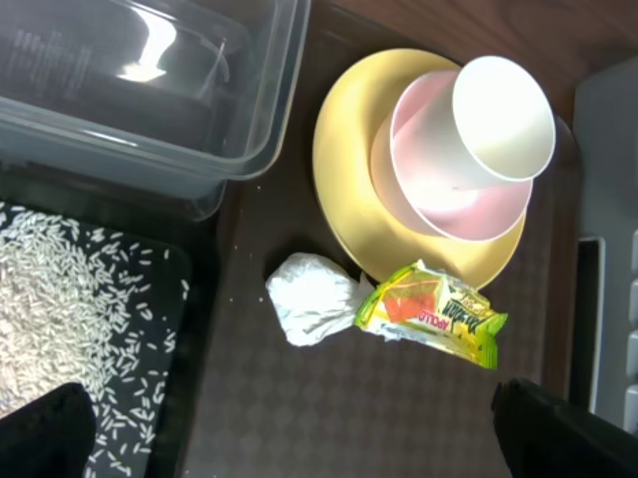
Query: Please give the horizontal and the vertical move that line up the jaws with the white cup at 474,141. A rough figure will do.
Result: 11cm right, 1cm up.
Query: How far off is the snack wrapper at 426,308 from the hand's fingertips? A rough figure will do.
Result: 22cm.
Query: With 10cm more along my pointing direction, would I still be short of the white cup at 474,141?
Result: Yes.
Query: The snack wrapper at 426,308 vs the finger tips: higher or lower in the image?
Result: Higher.
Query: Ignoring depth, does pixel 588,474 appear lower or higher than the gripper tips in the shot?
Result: Lower.
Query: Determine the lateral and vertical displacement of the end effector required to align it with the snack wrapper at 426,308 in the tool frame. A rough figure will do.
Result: 9cm right, 9cm down.
